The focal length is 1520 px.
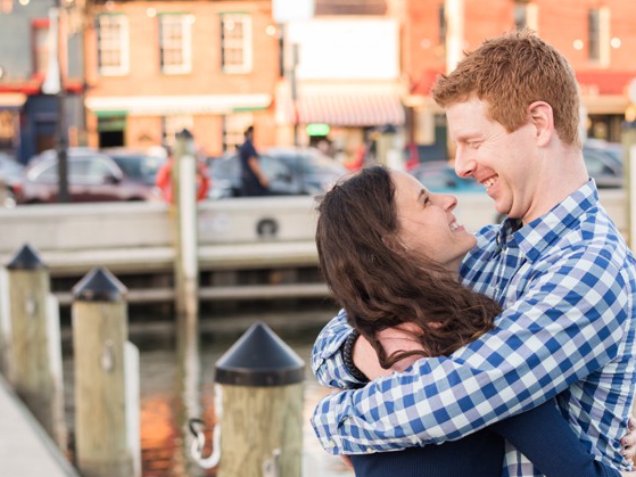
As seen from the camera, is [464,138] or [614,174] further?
[614,174]

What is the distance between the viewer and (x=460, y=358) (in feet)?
7.98

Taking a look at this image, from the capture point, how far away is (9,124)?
39.7 m

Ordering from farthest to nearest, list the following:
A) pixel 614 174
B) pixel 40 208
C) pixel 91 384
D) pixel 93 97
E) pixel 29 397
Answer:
1. pixel 93 97
2. pixel 614 174
3. pixel 40 208
4. pixel 29 397
5. pixel 91 384

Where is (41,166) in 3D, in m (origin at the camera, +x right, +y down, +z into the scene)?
(-4.72, -1.22, 26.03)

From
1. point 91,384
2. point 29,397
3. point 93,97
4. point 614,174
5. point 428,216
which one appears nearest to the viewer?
point 428,216

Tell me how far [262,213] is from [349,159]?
16.7 metres

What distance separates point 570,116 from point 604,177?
2247 centimetres

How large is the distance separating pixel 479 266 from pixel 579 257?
13.4 inches

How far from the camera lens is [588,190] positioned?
2615 millimetres

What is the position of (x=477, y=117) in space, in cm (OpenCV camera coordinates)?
(27, -20, 256)

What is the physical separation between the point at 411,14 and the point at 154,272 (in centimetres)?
2280

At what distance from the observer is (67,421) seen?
12420mm

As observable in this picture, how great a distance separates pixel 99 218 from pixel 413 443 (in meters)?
17.2

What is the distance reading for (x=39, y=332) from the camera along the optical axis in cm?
1106

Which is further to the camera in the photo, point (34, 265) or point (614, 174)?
point (614, 174)

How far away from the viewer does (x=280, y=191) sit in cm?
2435

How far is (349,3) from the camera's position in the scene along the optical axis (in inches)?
1770

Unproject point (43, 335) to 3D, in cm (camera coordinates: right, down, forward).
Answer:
(-200, 71, 1110)

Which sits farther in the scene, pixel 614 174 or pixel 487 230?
pixel 614 174

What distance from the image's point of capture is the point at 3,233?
62.4 feet

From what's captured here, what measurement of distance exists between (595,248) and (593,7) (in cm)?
4334

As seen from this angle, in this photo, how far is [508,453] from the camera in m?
2.52
